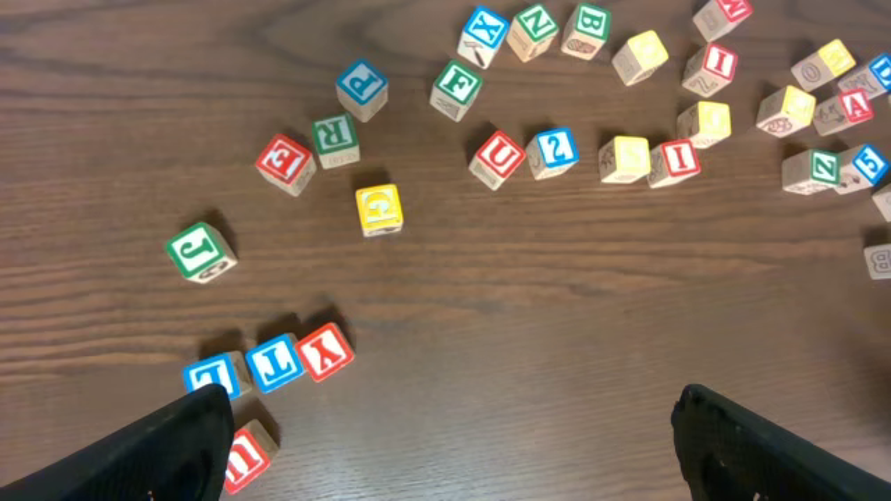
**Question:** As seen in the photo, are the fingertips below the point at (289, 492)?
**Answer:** no

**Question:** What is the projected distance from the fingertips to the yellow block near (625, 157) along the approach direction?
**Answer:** 29.3 centimetres

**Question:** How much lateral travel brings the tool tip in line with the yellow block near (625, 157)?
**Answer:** right 14.4 centimetres

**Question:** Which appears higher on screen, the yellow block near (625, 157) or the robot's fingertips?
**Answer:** the yellow block near (625, 157)

